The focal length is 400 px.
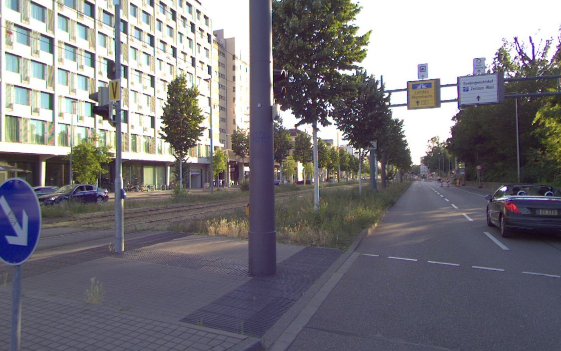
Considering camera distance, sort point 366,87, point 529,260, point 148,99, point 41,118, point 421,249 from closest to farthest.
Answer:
point 529,260 → point 421,249 → point 366,87 → point 41,118 → point 148,99

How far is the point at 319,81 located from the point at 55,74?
121 feet

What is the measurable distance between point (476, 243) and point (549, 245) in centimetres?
155

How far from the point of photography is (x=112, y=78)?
23.4 feet

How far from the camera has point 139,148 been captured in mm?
52639

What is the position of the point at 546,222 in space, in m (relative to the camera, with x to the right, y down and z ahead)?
(6.24, 1.07, 9.97)

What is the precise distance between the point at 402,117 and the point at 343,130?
67.7 ft

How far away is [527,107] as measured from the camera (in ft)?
123

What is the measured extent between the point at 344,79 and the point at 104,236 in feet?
25.3

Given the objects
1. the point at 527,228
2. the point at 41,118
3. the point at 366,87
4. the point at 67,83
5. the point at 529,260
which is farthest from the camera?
the point at 67,83

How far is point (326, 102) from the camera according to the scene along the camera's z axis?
1273 cm

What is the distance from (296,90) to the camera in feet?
36.8

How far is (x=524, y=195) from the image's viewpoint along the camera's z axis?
1067 cm

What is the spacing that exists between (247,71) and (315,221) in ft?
20.5

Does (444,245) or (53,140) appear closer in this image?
(444,245)

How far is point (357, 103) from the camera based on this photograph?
20913mm

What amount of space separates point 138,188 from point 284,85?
144 feet

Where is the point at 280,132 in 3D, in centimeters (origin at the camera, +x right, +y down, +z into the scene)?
(-6, -455, 4314)

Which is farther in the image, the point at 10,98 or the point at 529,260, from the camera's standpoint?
the point at 10,98

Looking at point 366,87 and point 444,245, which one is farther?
point 366,87

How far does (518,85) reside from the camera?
38.5 meters

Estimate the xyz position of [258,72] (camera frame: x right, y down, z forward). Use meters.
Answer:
(-0.34, -1.48, 5.93)

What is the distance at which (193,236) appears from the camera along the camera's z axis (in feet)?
29.6
